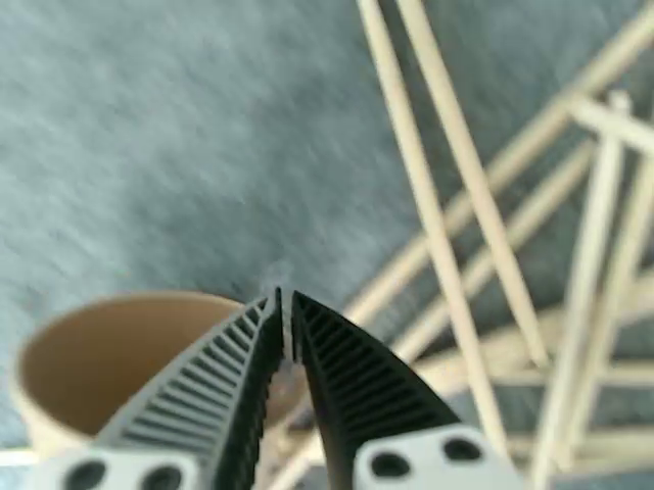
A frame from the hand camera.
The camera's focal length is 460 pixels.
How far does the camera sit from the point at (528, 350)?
approximately 15.0 centimetres
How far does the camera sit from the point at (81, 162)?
approximately 16.1 centimetres
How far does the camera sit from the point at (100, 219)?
approximately 16.6 centimetres
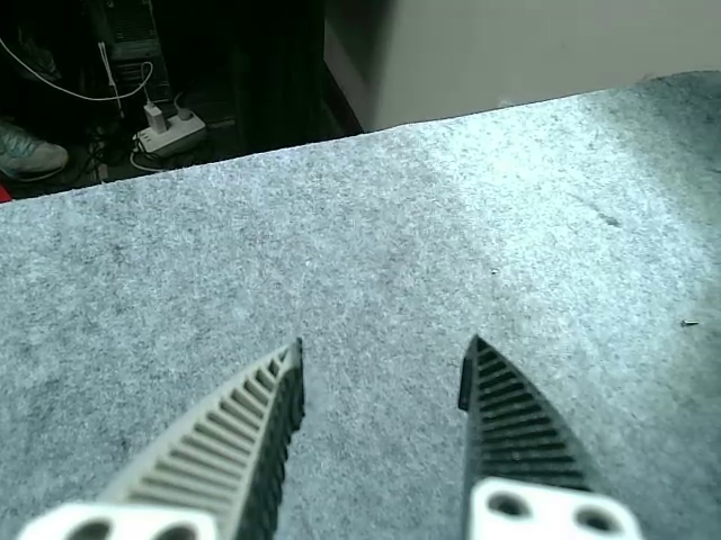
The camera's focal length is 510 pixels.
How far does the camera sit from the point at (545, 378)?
approximately 25.2 centimetres
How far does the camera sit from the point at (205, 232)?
approximately 26.3 centimetres
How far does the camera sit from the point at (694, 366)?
approximately 26.5 centimetres
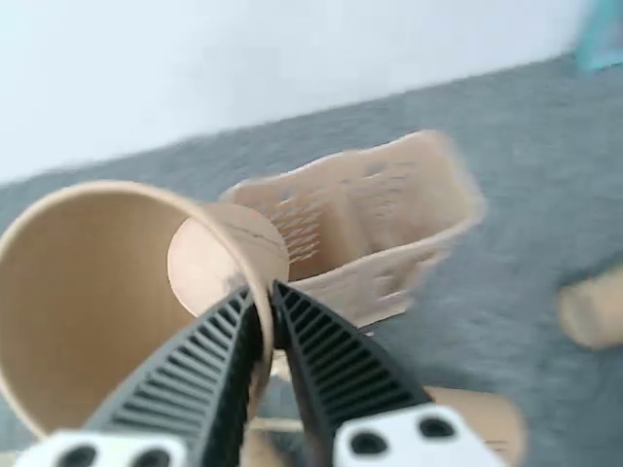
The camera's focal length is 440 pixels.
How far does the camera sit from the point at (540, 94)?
approximately 47.7 centimetres
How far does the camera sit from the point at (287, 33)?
approximately 42.5 centimetres
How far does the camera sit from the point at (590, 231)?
approximately 42.2 centimetres
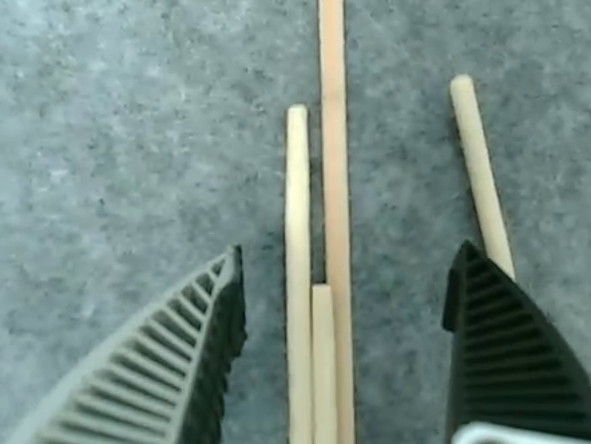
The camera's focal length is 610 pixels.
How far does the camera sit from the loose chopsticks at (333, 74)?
approximately 14.2 centimetres
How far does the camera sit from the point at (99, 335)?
approximately 13.2 centimetres
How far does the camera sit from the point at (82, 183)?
approximately 13.0 centimetres
